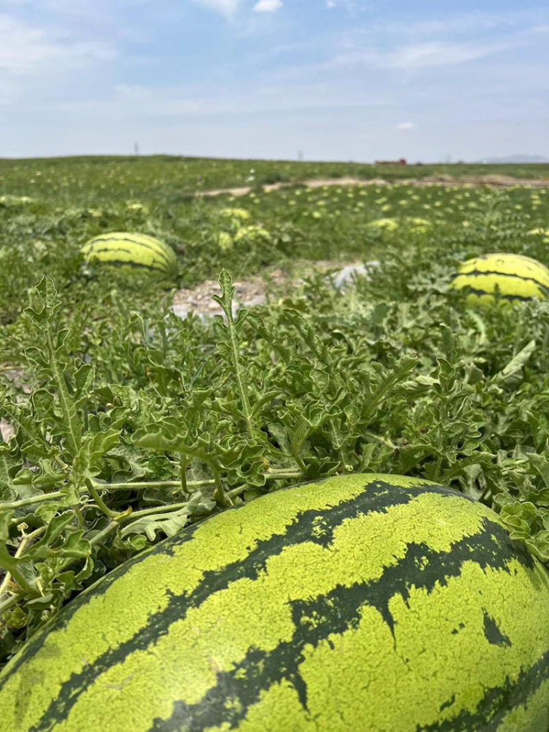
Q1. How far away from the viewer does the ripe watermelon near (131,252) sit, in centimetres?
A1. 339.7 centimetres

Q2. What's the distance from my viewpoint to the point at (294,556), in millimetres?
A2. 1687 millimetres

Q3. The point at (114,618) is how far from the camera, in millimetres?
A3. 1651 millimetres

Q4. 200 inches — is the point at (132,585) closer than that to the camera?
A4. yes

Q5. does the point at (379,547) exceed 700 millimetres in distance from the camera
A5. yes

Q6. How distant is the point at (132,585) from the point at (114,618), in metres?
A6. 0.064 metres

